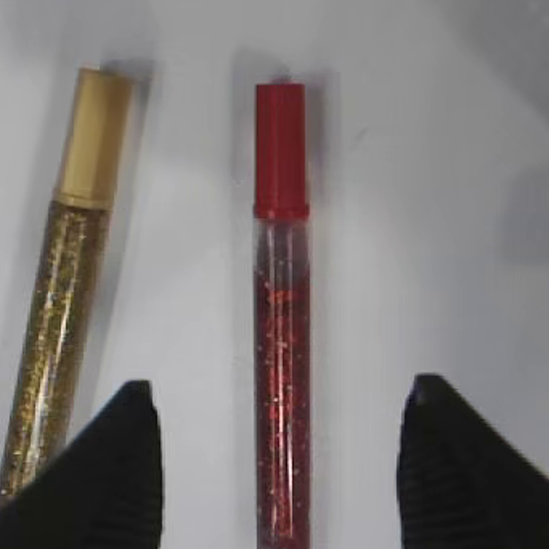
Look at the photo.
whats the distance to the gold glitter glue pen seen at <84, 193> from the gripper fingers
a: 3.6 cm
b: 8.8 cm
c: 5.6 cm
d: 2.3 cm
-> b
